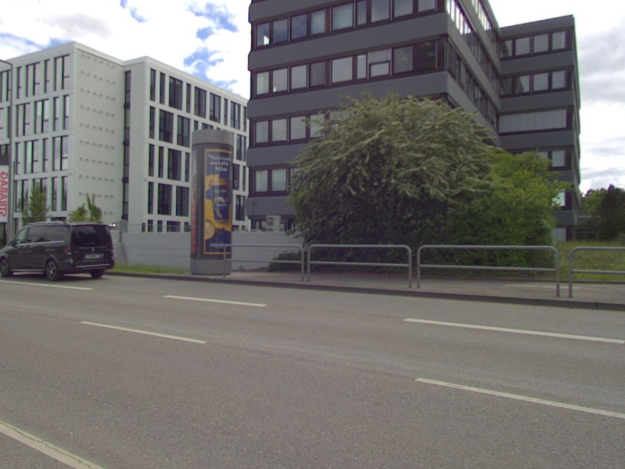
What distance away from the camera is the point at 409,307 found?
10.6 meters

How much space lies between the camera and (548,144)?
163 ft

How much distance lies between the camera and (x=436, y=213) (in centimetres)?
1726

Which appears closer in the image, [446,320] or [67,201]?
[446,320]

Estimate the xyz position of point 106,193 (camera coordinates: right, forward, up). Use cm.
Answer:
(-1911, 4858, 368)

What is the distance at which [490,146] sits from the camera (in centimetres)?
1723

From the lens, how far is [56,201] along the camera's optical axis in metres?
45.6

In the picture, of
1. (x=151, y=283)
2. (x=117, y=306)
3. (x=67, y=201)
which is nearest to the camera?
(x=117, y=306)

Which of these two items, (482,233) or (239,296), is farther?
(482,233)

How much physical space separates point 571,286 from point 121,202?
1792 inches

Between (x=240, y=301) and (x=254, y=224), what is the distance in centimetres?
2620

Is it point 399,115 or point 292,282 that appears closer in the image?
point 292,282

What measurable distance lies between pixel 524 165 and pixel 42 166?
42.9 m

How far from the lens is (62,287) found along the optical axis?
15.0 meters

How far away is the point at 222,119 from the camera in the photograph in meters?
60.5

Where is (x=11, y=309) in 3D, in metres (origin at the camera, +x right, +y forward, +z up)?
(-5.98, 10.20, -1.46)

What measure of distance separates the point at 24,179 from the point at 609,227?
159ft

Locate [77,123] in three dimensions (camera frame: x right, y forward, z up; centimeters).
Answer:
(-2060, 4553, 945)

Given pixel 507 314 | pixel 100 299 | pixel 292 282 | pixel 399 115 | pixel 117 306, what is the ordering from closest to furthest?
1. pixel 507 314
2. pixel 117 306
3. pixel 100 299
4. pixel 292 282
5. pixel 399 115

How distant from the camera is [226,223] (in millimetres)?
18152

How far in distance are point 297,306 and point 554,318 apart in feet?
14.4

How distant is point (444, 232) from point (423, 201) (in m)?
1.10

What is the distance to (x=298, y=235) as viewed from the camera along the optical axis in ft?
67.8
